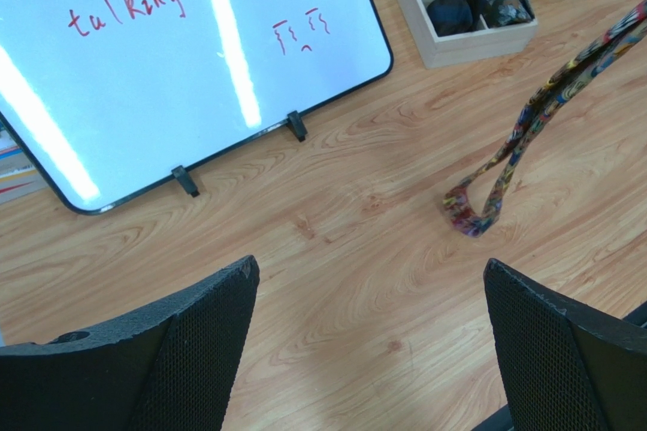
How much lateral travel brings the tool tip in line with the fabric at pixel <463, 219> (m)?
Right by 0.111 m.
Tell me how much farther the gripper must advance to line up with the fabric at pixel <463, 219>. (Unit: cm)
22.5 cm.
